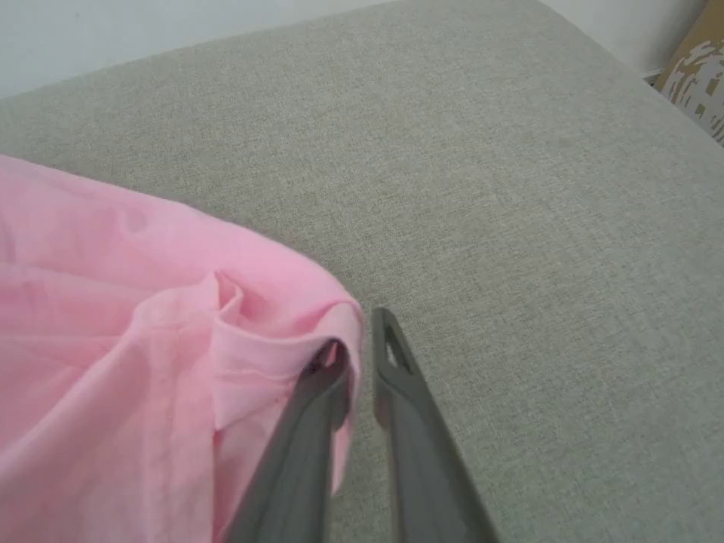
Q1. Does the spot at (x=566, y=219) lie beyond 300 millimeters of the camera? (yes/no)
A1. No.

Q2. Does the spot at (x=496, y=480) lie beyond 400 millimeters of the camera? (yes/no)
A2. No.

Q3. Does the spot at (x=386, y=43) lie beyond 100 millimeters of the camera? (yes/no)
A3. Yes.

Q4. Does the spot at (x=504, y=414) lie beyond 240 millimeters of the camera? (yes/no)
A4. No.

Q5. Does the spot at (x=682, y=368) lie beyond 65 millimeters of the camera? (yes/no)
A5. Yes.

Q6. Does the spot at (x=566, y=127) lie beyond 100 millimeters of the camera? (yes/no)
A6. Yes.

